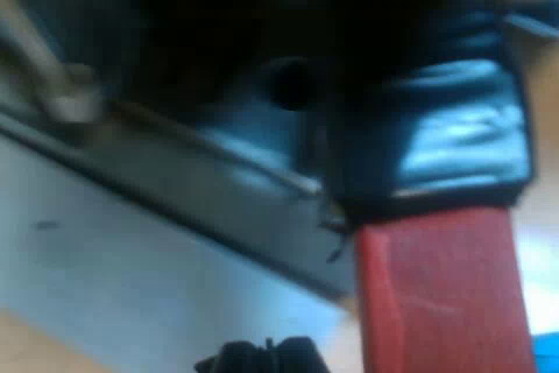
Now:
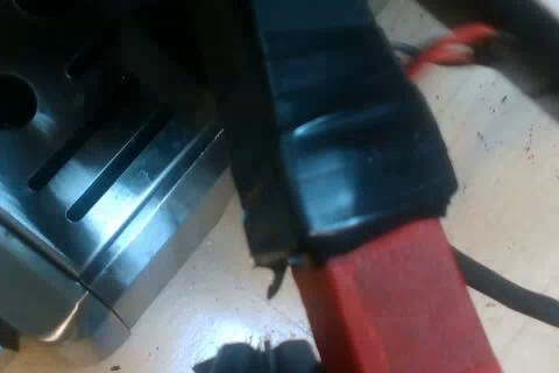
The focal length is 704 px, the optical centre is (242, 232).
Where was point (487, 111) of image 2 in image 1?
out of view
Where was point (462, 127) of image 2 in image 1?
out of view
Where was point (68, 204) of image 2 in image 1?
hidden
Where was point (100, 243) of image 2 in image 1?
hidden
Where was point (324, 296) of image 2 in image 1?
on the gripper
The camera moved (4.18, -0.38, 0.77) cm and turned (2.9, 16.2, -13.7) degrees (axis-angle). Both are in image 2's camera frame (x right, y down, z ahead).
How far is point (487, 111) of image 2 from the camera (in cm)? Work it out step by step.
In image 1: out of view, so can't triangulate
Estimated depth ≈ 33.4 cm
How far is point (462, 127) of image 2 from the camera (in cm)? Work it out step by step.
In image 1: out of view, so can't triangulate
Estimated depth ≈ 33.0 cm
